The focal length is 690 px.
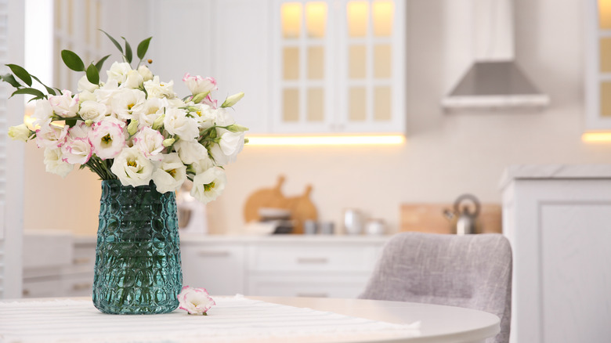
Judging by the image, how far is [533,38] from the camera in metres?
4.21

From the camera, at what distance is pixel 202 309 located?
1218 mm

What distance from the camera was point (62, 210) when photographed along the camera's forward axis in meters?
3.76

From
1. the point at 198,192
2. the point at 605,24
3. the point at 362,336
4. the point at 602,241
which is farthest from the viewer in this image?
the point at 605,24

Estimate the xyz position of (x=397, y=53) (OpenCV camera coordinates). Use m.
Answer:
(0.54, -0.70, 4.06)

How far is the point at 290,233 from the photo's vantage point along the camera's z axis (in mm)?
4211

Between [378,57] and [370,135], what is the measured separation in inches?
18.2

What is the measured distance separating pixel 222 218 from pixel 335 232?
2.44 feet

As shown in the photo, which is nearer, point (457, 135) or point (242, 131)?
point (242, 131)

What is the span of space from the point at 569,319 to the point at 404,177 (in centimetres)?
229

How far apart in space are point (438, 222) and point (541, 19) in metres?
1.40

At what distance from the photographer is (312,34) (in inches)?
165

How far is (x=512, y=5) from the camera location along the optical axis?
401 centimetres

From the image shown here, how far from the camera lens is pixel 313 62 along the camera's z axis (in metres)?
4.16

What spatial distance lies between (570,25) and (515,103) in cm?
66

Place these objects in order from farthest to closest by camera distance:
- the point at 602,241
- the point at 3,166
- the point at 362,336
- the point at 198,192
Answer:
1. the point at 3,166
2. the point at 602,241
3. the point at 198,192
4. the point at 362,336

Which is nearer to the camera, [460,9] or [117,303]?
[117,303]

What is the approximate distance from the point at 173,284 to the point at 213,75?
3.10m

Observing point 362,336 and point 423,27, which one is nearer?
point 362,336

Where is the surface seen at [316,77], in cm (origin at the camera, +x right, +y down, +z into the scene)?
(6, -57, 416)

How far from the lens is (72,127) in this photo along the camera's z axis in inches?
47.0

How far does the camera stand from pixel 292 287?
3.79 metres

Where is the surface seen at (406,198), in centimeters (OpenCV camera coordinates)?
(63, 17, 427)
